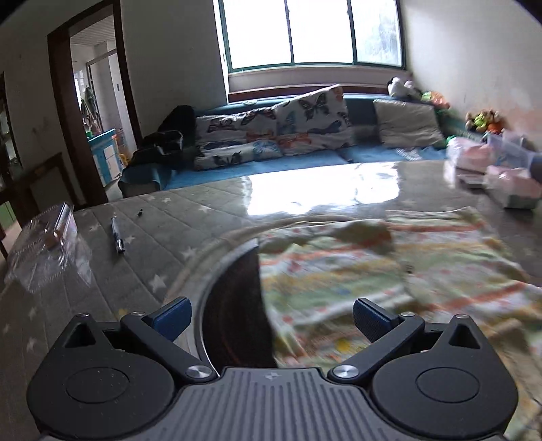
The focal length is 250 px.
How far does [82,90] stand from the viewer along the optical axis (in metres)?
2.412

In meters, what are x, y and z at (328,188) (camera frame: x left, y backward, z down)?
(-0.096, -0.426, -0.087)

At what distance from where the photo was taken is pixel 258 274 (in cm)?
27.5

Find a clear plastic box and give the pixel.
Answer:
(47, 244)

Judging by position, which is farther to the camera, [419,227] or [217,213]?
[217,213]

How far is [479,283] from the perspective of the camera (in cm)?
20.2

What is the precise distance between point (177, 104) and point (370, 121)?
153.8 cm

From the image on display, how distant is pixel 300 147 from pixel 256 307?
61.65 inches

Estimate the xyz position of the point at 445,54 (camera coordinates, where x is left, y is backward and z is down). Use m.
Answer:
(-1.621, -1.459, -1.728)

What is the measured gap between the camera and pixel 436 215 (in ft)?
1.047

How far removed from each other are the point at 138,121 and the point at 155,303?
2.064 m

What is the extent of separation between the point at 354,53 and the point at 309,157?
172.4 cm

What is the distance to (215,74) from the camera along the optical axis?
1.612m

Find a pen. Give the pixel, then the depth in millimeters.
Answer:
(118, 236), 356 millimeters

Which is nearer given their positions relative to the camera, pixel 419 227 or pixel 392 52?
pixel 419 227

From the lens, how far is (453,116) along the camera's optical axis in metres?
1.598

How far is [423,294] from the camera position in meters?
0.210

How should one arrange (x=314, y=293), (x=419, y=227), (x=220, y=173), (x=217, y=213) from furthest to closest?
(x=220, y=173)
(x=217, y=213)
(x=419, y=227)
(x=314, y=293)

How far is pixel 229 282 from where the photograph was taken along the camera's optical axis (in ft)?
0.885

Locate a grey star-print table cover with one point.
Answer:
[142, 251]
